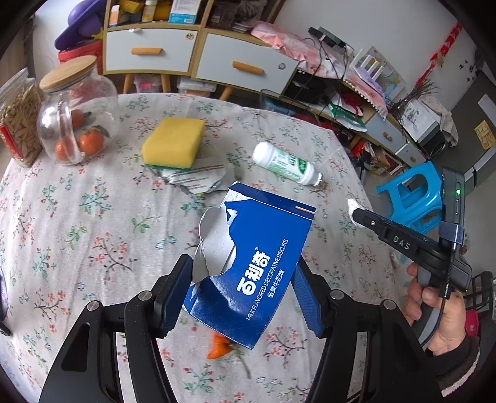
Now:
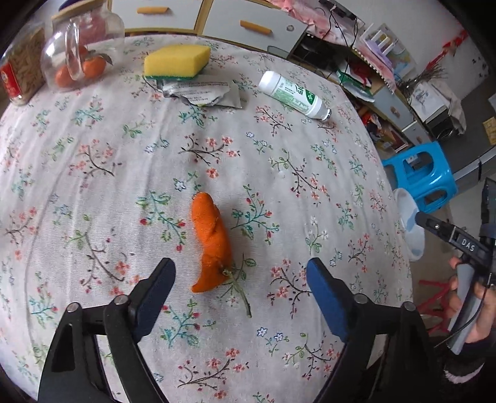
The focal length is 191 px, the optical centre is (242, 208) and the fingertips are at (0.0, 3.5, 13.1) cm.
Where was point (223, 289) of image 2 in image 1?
[229, 353]
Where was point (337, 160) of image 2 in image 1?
[327, 224]
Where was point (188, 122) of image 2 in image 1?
[190, 215]
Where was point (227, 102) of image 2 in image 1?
[223, 186]
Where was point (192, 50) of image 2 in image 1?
[188, 134]
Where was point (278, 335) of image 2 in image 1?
[274, 380]
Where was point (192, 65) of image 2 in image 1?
[188, 157]
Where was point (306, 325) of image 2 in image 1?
[297, 372]
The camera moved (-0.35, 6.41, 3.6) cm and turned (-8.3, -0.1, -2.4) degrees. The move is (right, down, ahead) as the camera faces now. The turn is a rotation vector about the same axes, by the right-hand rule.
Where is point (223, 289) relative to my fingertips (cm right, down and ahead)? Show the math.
In image 1: (229, 353)
Lens distortion: too large to triangulate
Depth ≈ 14.3 cm
Right of the camera ≈ -1.6 cm
Down from the camera ≈ 6.5 cm
Offset = (right, down, depth) − fingertips = (-1.6, 6.5, 14.3) − (0.0, 3.5, 13.1) = (-1.6, 3.0, 1.2) cm
Between the fingers? no
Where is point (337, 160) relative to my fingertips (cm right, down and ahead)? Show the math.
In image 1: (327, 224)
Lens distortion: too large to triangulate
Depth ≈ 25.6 cm
Right of the camera ≈ 14.3 cm
Down from the camera ≈ -7.3 cm
Offset = (right, down, depth) − fingertips = (14.3, -7.3, 25.6) − (0.0, 3.5, 13.1) = (14.3, -10.8, 12.5) cm
Between the fingers? no
